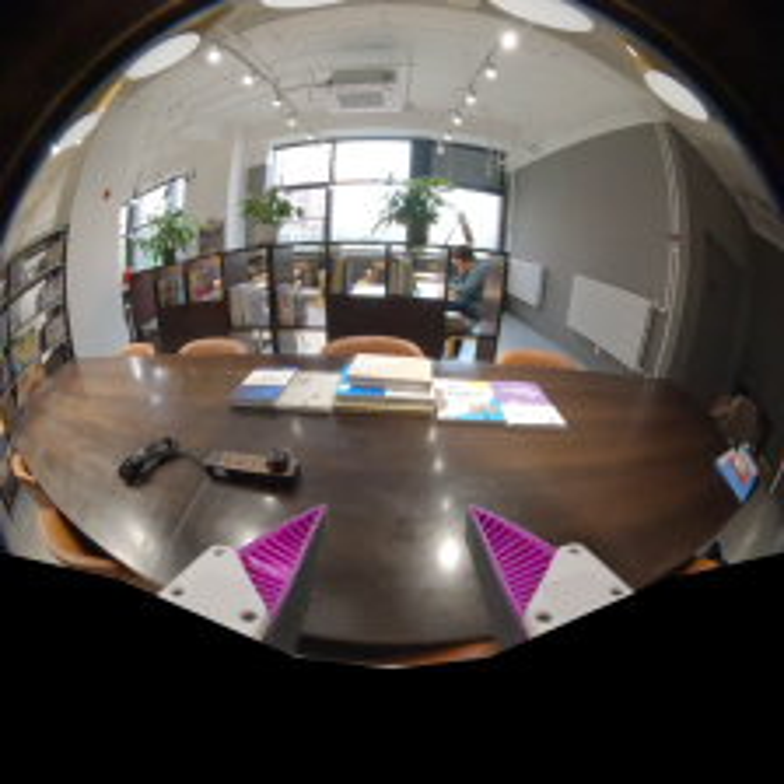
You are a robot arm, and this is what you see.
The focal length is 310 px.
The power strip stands 4 centimeters high.
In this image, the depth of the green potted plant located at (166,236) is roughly 176 centimeters.
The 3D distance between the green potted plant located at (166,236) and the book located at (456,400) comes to 263 centimeters.
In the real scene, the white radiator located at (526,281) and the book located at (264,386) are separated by 519 centimeters, point to point.
